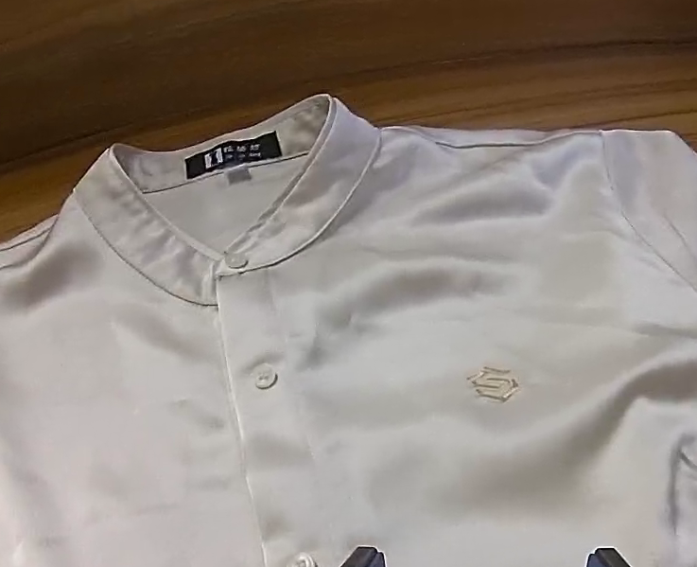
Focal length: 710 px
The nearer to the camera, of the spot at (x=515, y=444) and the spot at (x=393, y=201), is the spot at (x=515, y=444).
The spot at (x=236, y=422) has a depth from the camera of 27.6 cm.
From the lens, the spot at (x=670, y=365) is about 26.7 cm away.
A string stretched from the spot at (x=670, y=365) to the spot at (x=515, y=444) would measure 7.6 cm.
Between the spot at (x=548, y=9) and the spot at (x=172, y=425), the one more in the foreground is the spot at (x=172, y=425).
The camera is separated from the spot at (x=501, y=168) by 36.3 cm.
